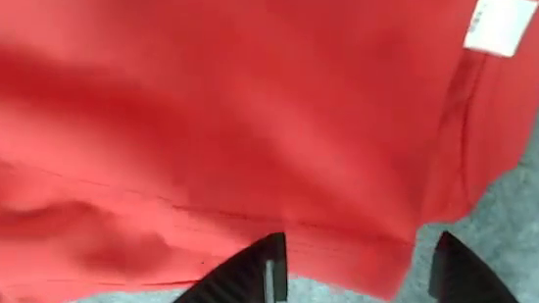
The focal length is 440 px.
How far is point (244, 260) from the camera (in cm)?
11.9
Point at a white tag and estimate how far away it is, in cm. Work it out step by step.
Pixel: (500, 22)
Edge pixels: (472, 15), (525, 31)
Apparent size = sqrt((525 - 472)^2 + (31 - 15)^2) = 55 px
Physical size: about 1.6 cm
Depth = focal length * physical size / apparent size = 440 * 1.6 / 55 = 12.8 cm
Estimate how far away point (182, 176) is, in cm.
13.6
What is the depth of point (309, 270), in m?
0.154
